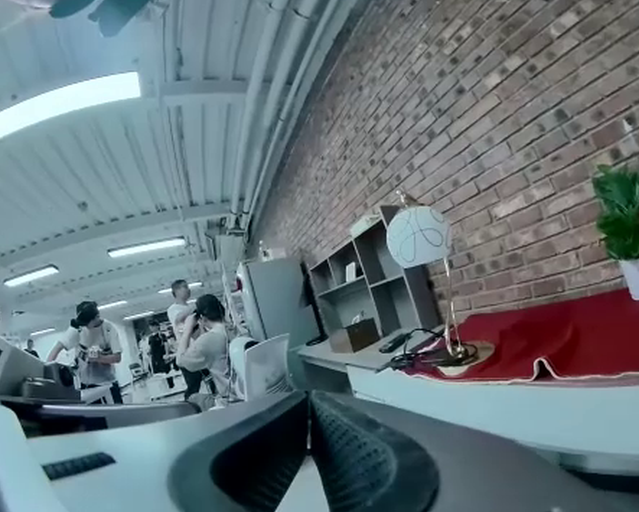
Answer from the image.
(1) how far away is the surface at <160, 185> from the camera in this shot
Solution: About 2.33 metres from the camera.
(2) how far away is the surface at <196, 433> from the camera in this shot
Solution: About 0.05 metres from the camera.
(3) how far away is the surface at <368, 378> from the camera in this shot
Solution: About 0.76 metres from the camera.
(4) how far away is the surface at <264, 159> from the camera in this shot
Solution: About 2.11 metres from the camera.
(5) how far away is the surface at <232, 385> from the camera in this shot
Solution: About 1.15 metres from the camera.
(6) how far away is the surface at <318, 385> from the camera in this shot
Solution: About 1.39 metres from the camera.
